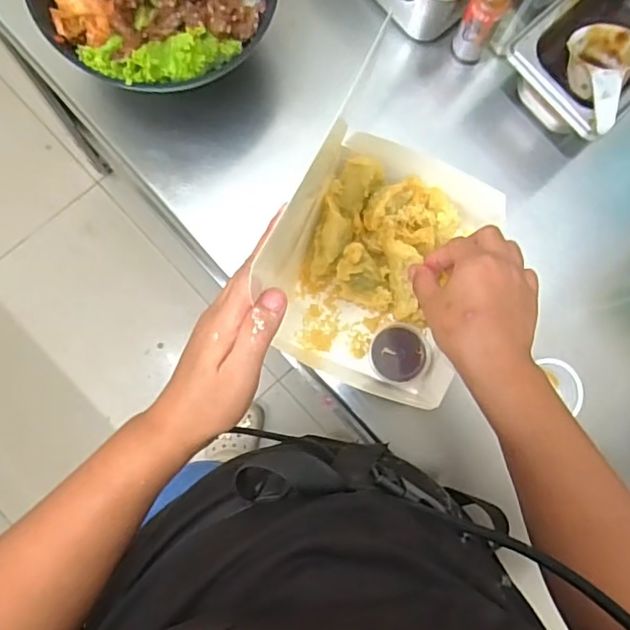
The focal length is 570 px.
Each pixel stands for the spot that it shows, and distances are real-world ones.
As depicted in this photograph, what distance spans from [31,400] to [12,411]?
0.04m

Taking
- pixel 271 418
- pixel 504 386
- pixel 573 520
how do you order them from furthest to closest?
pixel 271 418 → pixel 504 386 → pixel 573 520

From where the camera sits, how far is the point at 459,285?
0.37 m

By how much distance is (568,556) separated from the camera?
0.30 metres

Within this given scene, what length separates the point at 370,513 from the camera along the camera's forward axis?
0.921 ft

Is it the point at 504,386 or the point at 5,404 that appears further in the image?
the point at 5,404

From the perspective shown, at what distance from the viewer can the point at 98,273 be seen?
1275mm

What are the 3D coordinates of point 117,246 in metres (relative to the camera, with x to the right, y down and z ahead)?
(-0.429, -0.147, 1.270)

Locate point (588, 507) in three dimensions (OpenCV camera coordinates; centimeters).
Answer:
(15.6, 11.0, 31.2)

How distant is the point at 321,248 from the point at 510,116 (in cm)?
23.6

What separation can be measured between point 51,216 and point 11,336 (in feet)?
0.92

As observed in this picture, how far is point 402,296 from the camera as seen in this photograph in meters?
0.45

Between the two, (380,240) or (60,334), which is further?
(60,334)

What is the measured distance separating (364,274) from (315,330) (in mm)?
63

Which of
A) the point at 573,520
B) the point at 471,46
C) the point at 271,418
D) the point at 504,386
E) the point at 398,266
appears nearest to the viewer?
the point at 573,520

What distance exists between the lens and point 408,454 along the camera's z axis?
1.866 feet

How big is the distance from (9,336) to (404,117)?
3.399ft

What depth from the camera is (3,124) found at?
1.28m

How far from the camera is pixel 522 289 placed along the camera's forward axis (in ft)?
1.24

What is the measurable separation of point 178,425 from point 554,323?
39.5cm

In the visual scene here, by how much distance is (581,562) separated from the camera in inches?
11.81

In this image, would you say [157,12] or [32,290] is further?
[32,290]

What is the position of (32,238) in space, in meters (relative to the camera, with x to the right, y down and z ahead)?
(-0.599, -0.160, 1.250)
